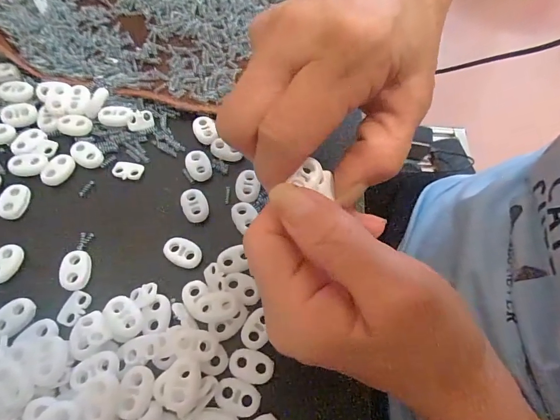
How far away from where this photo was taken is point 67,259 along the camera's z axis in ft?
0.668

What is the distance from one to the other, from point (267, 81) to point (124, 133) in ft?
0.484

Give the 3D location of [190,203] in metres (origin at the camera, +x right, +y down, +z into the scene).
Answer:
(-0.055, -0.004, 0.222)

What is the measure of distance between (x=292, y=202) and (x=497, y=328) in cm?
18.6

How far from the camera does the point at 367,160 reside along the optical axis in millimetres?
153

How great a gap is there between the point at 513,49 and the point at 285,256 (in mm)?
404

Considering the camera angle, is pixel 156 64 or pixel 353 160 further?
pixel 156 64

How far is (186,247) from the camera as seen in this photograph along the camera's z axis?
0.208 meters

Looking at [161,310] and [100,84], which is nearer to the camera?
[161,310]

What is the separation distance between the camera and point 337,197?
0.157 m

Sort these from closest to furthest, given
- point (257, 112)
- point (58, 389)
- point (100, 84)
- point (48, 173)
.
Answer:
1. point (257, 112)
2. point (58, 389)
3. point (48, 173)
4. point (100, 84)

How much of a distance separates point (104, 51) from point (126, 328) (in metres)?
0.213

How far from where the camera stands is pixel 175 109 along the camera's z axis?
0.258 m

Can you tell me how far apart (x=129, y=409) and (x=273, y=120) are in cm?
14.5

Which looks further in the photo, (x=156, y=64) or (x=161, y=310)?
(x=156, y=64)

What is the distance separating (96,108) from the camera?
247 mm

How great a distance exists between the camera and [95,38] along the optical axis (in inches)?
11.25

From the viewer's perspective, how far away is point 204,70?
274mm

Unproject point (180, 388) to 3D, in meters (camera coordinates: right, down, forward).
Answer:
(-0.045, 0.081, 0.163)

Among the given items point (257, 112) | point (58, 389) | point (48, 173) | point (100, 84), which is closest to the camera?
point (257, 112)

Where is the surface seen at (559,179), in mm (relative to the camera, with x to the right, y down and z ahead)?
(161, -18, 207)

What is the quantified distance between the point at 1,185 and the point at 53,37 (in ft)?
0.414

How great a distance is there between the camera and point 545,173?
22.5cm
